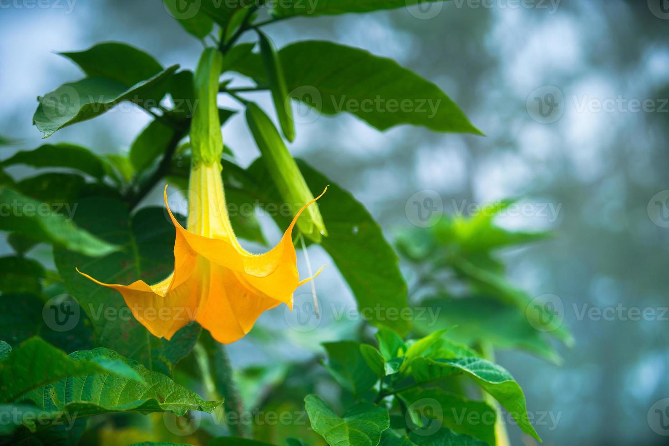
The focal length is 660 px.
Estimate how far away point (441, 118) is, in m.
0.62
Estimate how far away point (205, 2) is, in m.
0.56
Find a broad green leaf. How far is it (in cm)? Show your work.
Pixel: (361, 88)
Endpoints: (249, 55), (482, 134)
Apparent size = sqrt((482 - 249)^2 + (134 - 55)^2) = 246 px
True size: about 23.3 cm
Depth = focal length * true size / apparent size = 660 * 23.3 / 246 = 62.5 cm
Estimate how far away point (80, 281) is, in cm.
55.1
